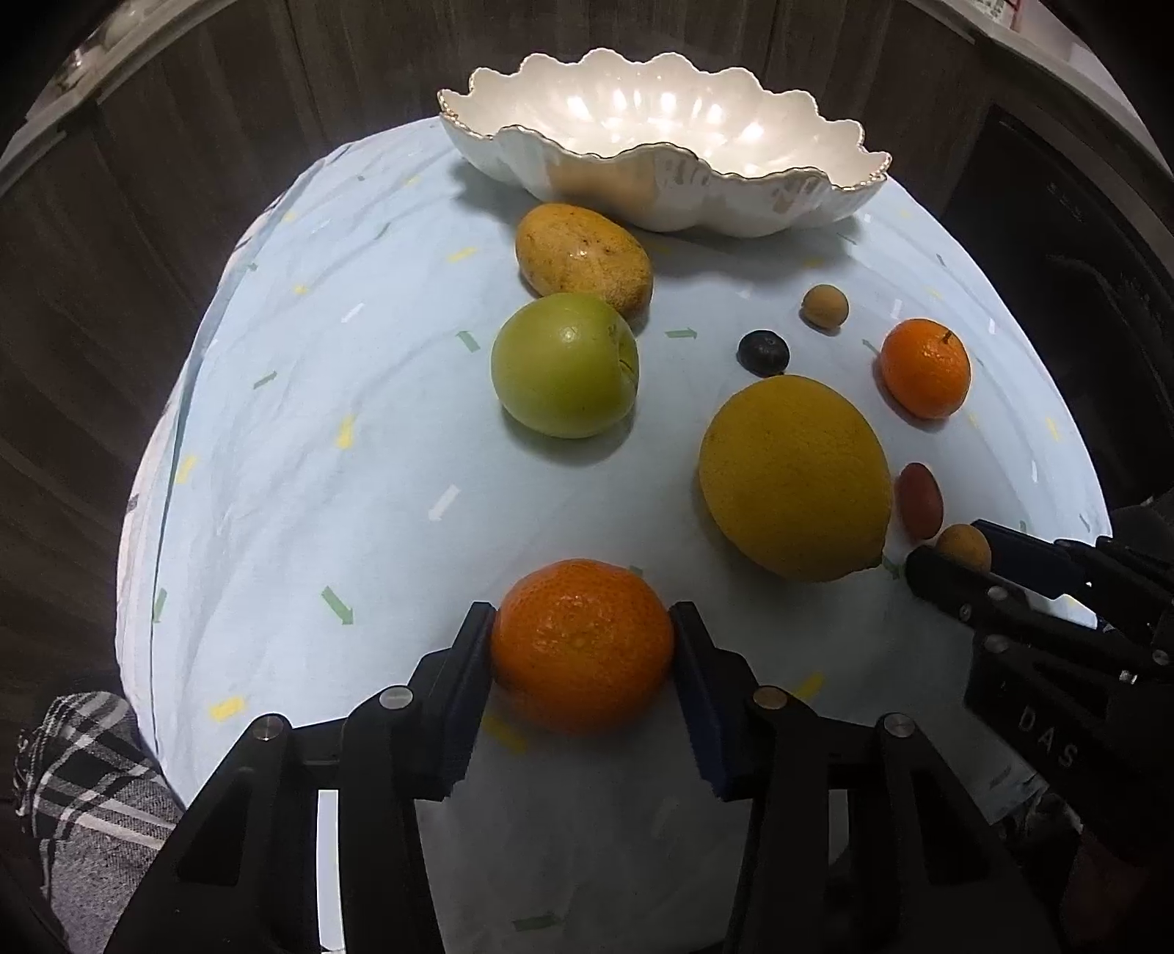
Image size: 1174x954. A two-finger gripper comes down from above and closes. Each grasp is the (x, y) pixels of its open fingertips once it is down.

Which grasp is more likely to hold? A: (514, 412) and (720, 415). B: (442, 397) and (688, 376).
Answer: B

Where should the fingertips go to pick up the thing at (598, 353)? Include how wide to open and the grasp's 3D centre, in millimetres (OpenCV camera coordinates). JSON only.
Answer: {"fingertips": [[467, 393], [667, 389]], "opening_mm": 68, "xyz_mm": [-5, -36, 147]}

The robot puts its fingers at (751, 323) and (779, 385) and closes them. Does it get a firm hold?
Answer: Yes

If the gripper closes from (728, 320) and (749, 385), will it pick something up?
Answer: No

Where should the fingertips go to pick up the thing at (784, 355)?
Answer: [[752, 321], [776, 387]]

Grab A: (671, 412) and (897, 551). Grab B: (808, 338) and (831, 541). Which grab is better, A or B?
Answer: A

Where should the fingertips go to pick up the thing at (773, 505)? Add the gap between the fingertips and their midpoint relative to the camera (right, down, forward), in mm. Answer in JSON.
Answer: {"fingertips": [[686, 405], [881, 606]], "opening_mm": 87, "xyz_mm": [61, 1, 123]}

